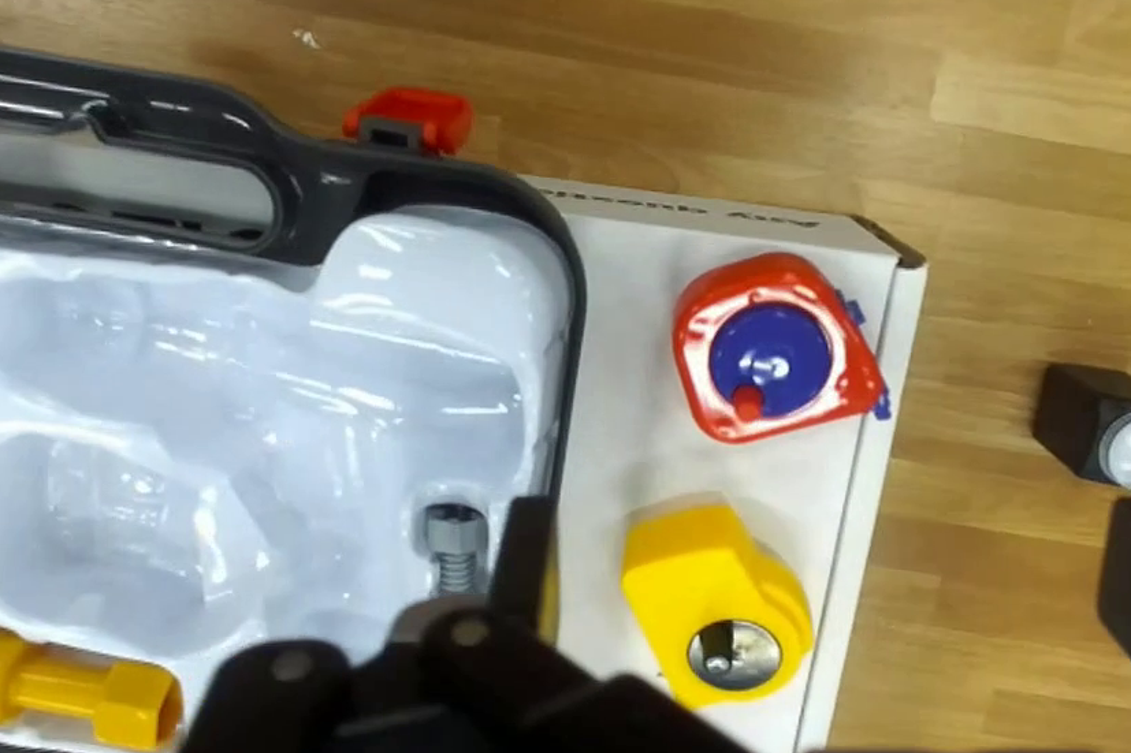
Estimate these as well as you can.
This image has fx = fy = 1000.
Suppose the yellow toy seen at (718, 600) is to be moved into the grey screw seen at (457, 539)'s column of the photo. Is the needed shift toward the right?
No.
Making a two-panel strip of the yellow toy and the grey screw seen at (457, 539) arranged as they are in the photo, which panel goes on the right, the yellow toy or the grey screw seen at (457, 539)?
The yellow toy.
